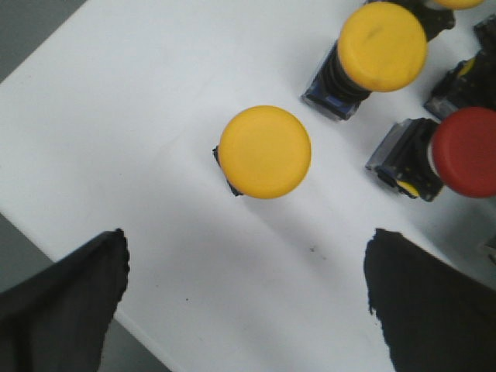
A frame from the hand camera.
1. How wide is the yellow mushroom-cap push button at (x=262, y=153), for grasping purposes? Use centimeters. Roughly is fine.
4 centimeters
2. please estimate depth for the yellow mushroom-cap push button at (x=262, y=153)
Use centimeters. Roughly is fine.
15 centimeters
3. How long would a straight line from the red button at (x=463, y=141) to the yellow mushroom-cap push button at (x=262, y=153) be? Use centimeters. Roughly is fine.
8 centimeters
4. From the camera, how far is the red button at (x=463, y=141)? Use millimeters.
159 millimeters
